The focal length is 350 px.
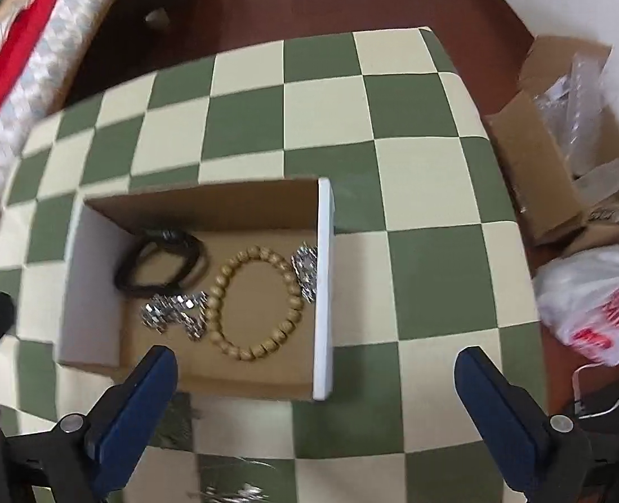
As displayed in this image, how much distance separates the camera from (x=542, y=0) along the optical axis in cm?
64.0

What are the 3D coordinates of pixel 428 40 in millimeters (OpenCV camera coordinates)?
(128, -229, 311)

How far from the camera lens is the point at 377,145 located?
10.89 inches

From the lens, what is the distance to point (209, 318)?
9.66 inches

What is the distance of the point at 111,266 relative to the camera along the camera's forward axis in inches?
9.75

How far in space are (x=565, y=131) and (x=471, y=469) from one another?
74.4 centimetres

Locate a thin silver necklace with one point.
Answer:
(236,497)

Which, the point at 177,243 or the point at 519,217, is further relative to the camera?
the point at 519,217

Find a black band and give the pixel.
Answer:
(160, 263)

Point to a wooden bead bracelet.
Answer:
(256,303)

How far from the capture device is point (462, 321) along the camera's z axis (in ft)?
0.75

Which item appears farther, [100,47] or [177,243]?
[100,47]

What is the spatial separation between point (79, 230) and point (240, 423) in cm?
18.2

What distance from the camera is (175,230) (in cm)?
24.1

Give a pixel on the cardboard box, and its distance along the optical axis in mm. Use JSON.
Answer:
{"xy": [325, 292], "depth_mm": 173}

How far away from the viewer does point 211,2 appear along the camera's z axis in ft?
3.56

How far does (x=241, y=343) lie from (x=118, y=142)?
252mm

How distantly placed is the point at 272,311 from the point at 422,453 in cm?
14.9

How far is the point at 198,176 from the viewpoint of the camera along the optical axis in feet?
0.95

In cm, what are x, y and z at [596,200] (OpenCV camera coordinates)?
(59.9, -10.8, 53.8)
